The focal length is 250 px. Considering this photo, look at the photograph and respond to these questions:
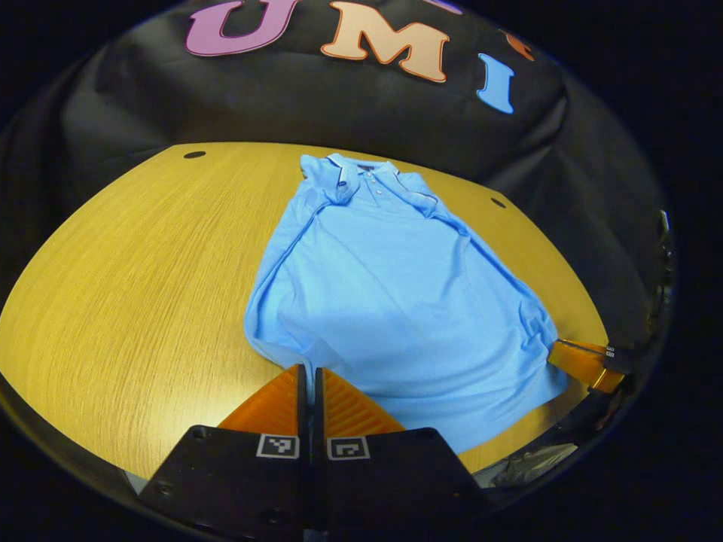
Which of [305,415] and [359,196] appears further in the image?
[359,196]

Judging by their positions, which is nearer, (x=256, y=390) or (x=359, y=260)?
(x=256, y=390)

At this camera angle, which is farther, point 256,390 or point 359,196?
point 359,196

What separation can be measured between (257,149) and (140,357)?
0.542 metres

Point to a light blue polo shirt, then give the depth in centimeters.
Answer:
(394, 290), 23.2 centimeters

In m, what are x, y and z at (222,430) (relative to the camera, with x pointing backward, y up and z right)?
(-0.058, -0.067, -0.046)

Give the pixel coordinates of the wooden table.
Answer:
(134, 278)

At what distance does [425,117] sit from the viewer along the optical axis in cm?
50.9

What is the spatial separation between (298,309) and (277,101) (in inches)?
22.57

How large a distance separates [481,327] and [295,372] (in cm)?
19.2

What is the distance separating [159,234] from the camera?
20.0 cm

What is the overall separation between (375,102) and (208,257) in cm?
58.0

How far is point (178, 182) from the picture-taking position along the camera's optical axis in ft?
0.945

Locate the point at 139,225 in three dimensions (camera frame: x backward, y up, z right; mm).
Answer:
(-199, 68, -270)

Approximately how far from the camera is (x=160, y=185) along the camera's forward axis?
269mm

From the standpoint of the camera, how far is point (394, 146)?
0.586m

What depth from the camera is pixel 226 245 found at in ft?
0.721

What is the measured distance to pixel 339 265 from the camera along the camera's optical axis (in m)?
0.234

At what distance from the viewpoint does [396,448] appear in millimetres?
61
